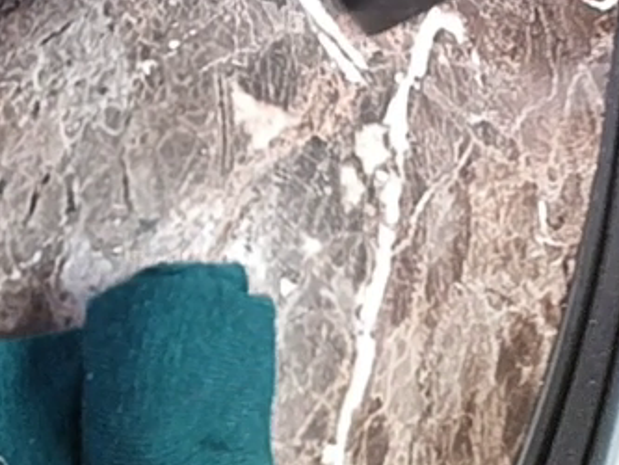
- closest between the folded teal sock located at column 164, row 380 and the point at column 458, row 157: The folded teal sock located at column 164, row 380.
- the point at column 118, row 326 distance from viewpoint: 8.8 centimetres.
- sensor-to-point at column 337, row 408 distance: 13.8 centimetres.
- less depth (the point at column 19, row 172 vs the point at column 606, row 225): The point at column 19, row 172.
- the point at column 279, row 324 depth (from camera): 13.1 centimetres.
